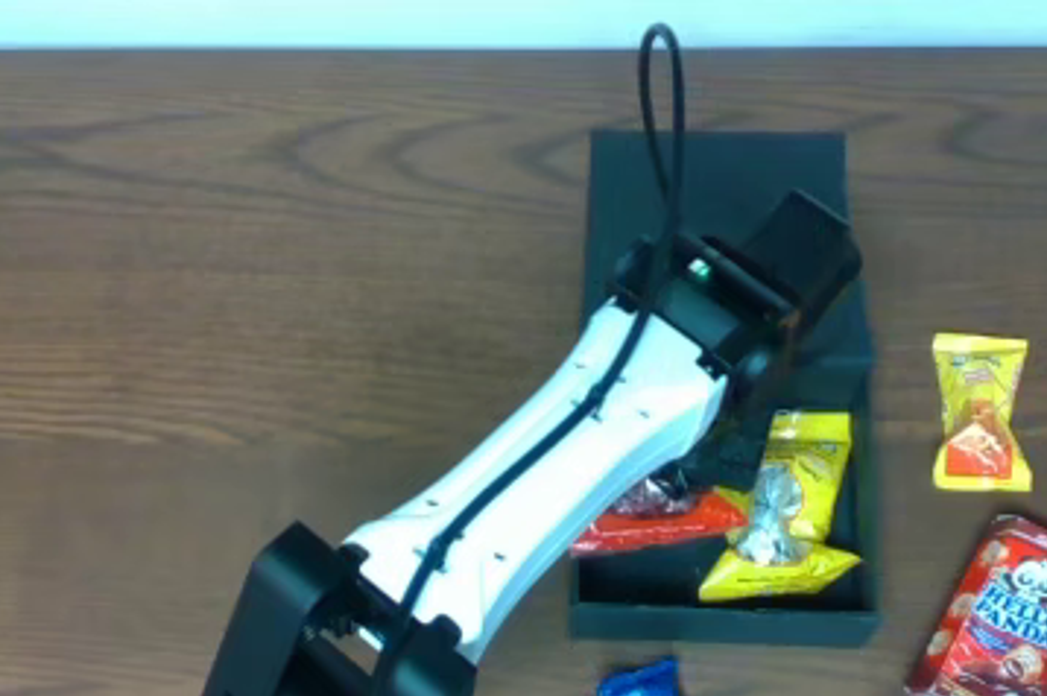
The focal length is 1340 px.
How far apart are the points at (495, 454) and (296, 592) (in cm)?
9.8
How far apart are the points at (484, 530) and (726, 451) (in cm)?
28.4
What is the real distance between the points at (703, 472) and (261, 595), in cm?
33.4
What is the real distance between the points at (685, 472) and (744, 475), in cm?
3.3
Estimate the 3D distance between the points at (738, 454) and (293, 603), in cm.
34.6
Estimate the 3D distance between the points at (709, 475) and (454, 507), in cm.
27.7
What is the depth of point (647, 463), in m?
0.574
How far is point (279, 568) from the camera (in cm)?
48.5
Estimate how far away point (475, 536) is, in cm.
50.6
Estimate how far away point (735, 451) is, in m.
0.761
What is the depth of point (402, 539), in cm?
50.1
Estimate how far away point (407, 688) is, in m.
0.470
